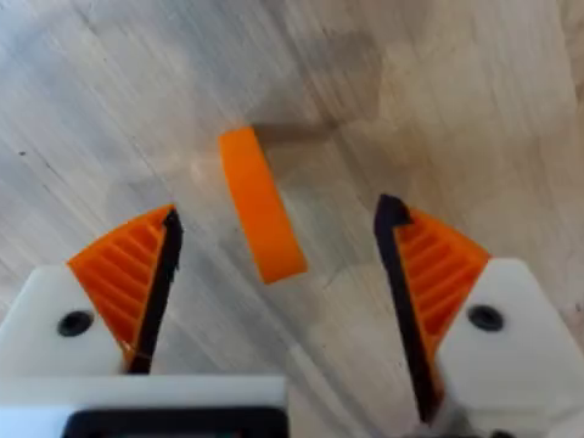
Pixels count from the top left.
Please determine whether the spot at x=360, y=408 is closer to the camera than the spot at x=573, y=52.
no
Say the depth of the spot at x=198, y=206. Give it in centimetres. Roughly is fine.
27 centimetres
Estimate the distance from the camera to the spot at x=450, y=67. Give it in centimetres. Roughly is fine.
27 centimetres
Can you tell how far the spot at x=7, y=304 is from the camera? Give it in centimetres. Roughly is fine.
27 centimetres
